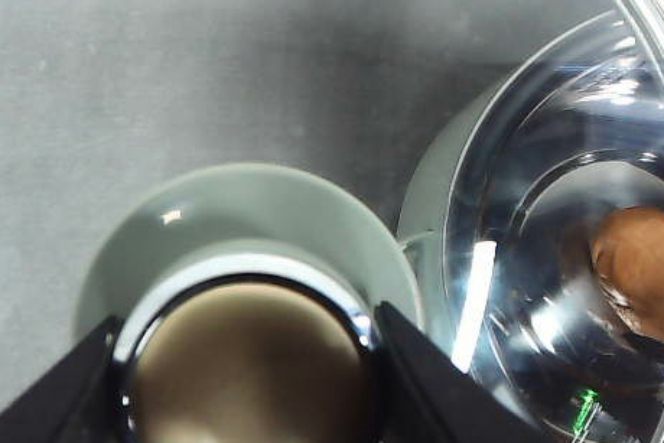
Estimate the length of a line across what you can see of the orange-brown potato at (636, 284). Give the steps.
Real size ≈ 6.2 cm
Endpoints: (630, 327), (648, 206)
Size in the image = √((648 - 630)² + (327 - 206)²) = 122 px
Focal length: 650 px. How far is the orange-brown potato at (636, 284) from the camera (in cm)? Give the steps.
Depth = focal length · real size / size in the image = 650 · 6.2 / 122 = 33.0 cm
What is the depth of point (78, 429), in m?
0.09
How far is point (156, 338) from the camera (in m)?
0.10
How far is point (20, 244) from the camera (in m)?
0.45
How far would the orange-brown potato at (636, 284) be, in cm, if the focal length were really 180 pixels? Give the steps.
Depth = focal length · real size / size in the image = 180 · 6.2 / 122 = 9.1 cm
